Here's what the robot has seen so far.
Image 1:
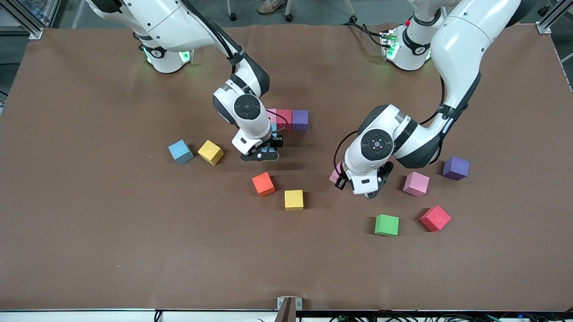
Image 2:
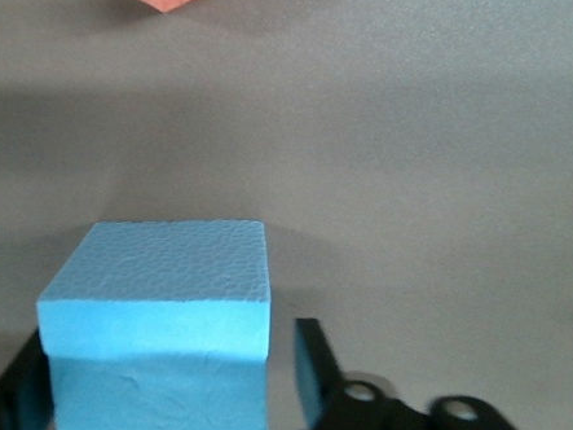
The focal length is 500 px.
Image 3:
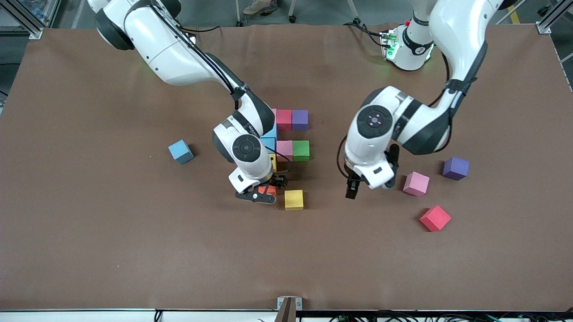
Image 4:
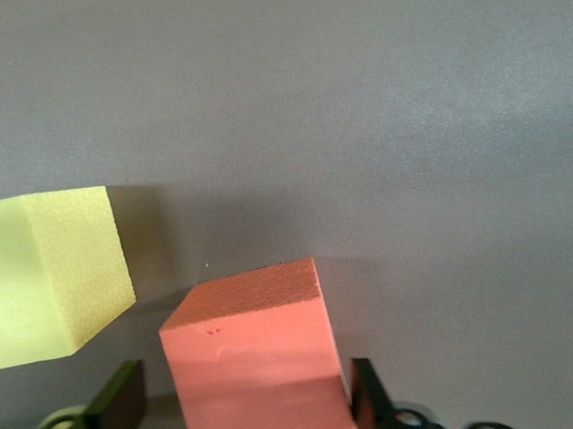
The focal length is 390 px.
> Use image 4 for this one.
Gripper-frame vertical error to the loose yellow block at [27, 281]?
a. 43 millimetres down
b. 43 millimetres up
b
